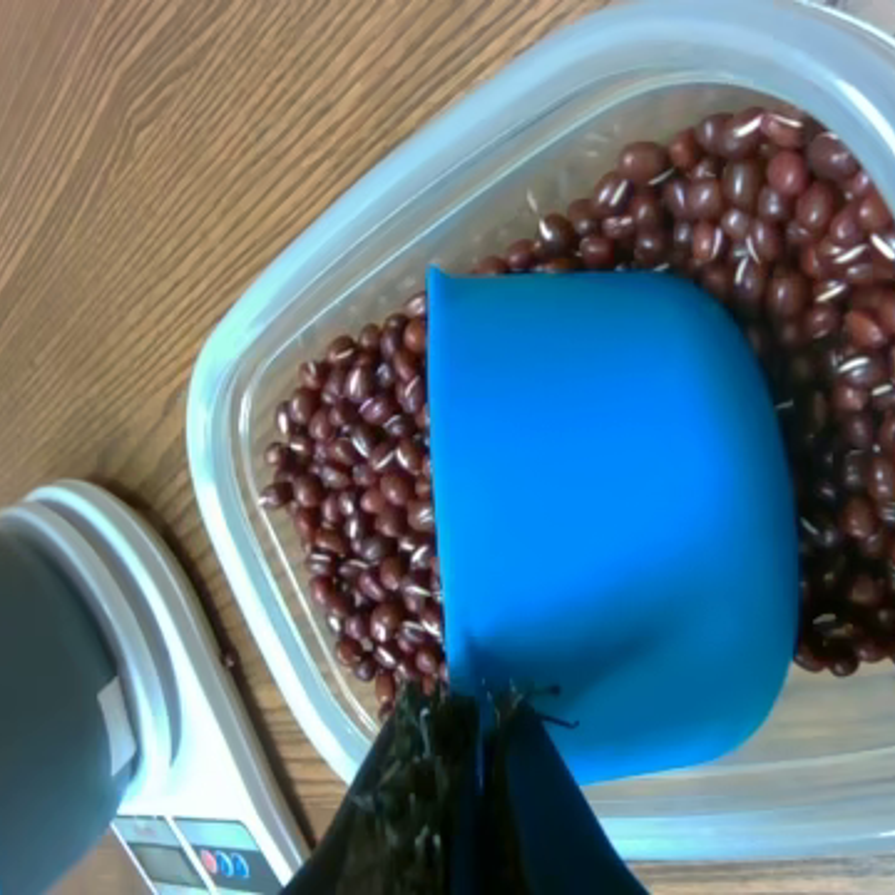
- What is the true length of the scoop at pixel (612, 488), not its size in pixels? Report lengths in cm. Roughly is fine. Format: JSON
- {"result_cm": 7}
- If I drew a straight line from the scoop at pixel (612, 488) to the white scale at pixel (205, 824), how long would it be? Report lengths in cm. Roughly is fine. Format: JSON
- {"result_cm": 32}
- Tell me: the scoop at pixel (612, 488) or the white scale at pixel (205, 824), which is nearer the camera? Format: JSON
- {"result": "scoop"}
